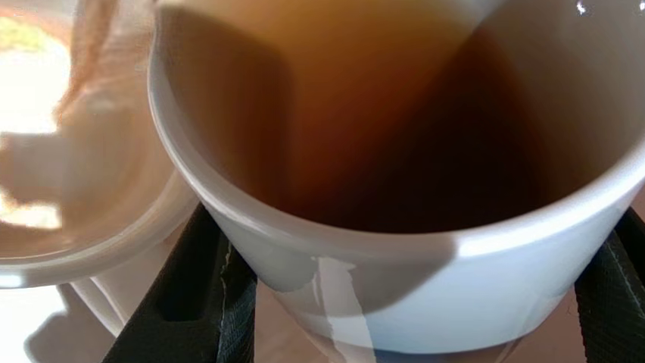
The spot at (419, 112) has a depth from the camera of 12 centimeters.
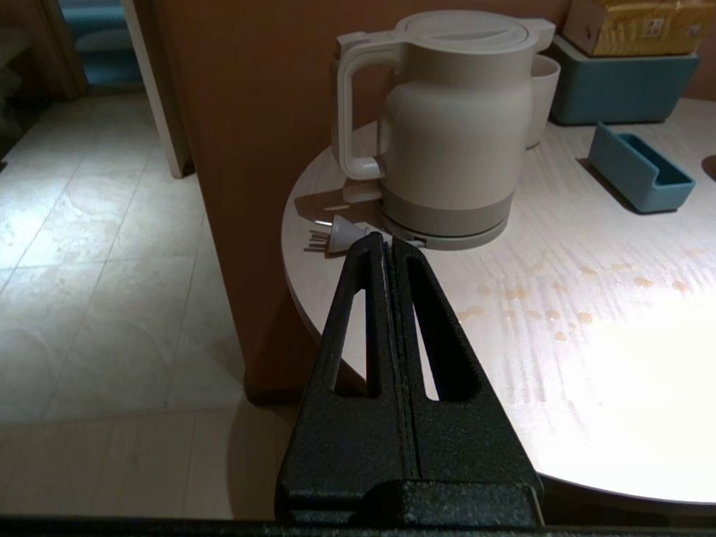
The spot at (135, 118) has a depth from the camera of 224 centimeters.
